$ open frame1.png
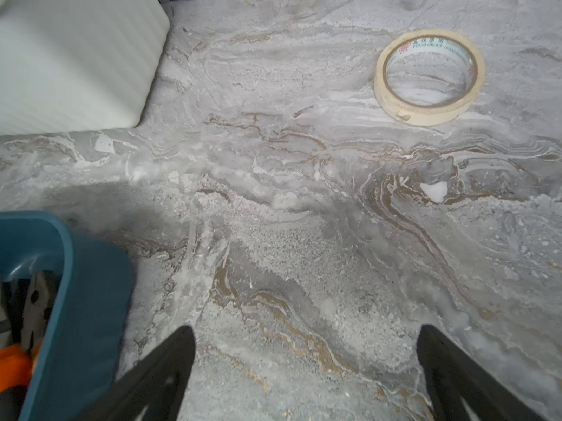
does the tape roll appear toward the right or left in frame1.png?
Right
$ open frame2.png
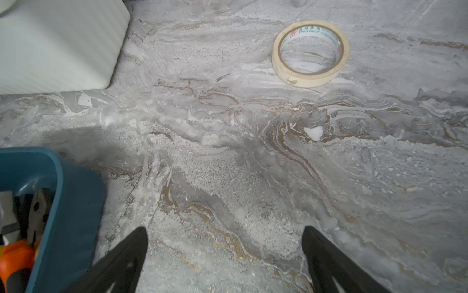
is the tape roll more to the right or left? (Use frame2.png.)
Right
